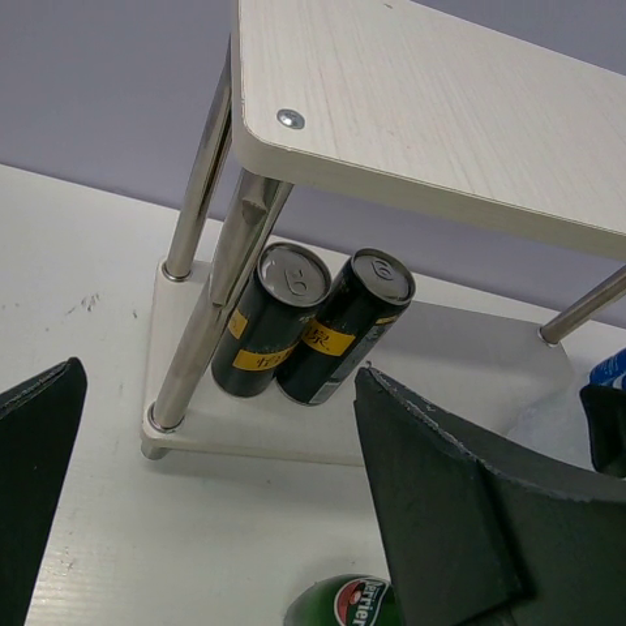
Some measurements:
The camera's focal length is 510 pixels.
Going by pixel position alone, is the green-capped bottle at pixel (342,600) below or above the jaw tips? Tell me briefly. The green-capped bottle at pixel (342,600) appears below the jaw tips in the photo.
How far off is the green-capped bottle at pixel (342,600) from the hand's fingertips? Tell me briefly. 268 mm, roughly.
